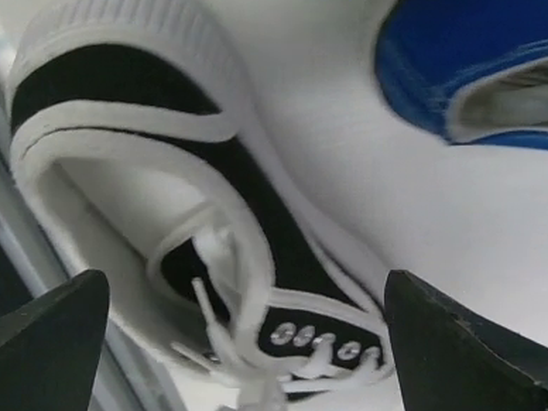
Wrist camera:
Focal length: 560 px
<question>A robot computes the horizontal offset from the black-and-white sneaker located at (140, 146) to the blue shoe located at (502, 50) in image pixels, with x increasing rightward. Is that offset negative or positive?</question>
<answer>positive</answer>
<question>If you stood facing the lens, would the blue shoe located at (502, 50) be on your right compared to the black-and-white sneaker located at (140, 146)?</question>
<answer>no</answer>
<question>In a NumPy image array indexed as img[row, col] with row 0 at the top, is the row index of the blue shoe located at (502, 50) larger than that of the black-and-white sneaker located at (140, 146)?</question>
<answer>no</answer>
